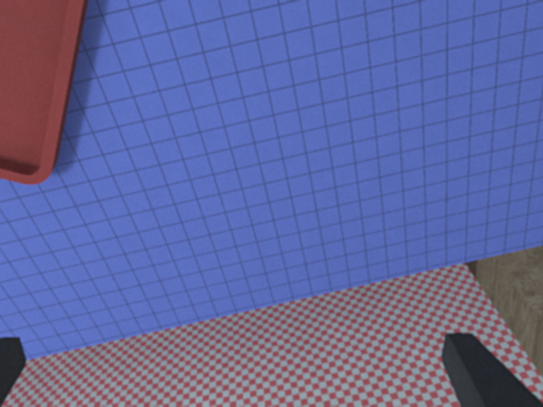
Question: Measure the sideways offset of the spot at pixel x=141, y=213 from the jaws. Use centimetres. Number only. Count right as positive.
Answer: -9.4

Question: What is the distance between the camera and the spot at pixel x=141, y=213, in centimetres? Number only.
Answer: 37.6

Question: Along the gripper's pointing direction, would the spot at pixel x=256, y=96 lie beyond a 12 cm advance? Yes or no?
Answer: Yes

